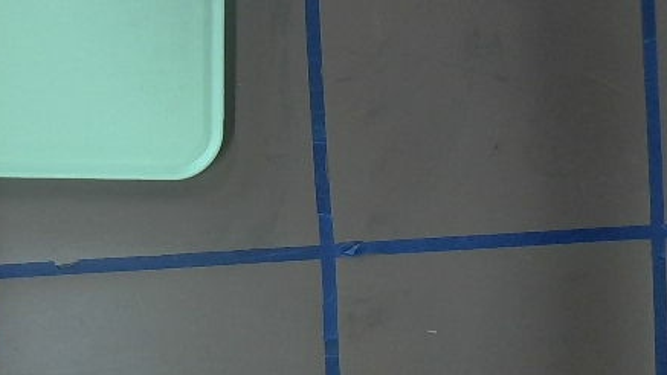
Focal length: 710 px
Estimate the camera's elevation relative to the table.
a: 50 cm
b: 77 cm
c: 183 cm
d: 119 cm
a
